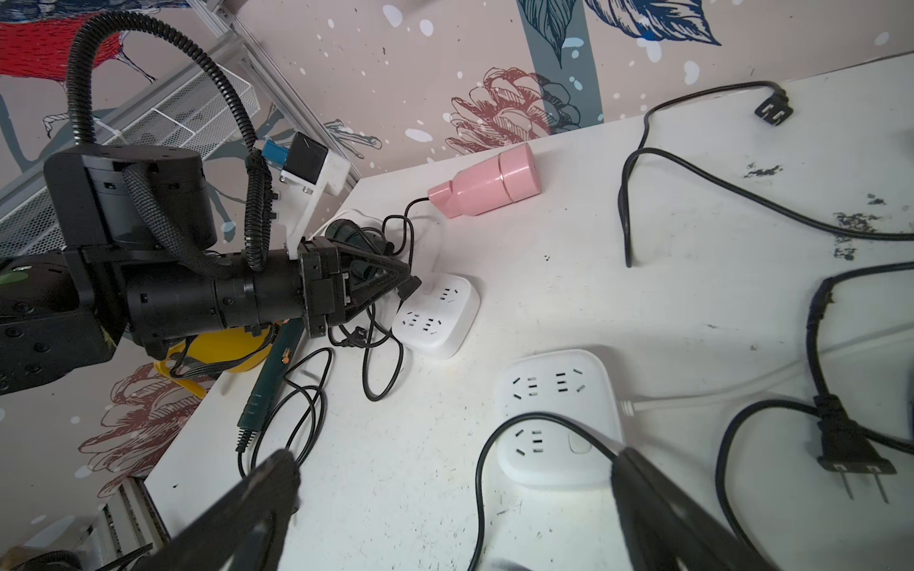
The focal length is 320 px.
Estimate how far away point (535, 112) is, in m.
0.551
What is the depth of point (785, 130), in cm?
33.5
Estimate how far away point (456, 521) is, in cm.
27.6
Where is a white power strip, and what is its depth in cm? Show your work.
Position in the image: (436, 316)
Endpoints: (417, 352), (456, 275)
Size in pixels = sqrt((456 - 417)^2 + (352 - 275)^2) = 86 px
Real size ≈ 10.0 cm
Depth = focal length * real size / size in pixels = 320 * 10.0 / 86 = 37.2 cm
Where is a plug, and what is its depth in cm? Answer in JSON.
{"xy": [772, 110], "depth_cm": 33.5}
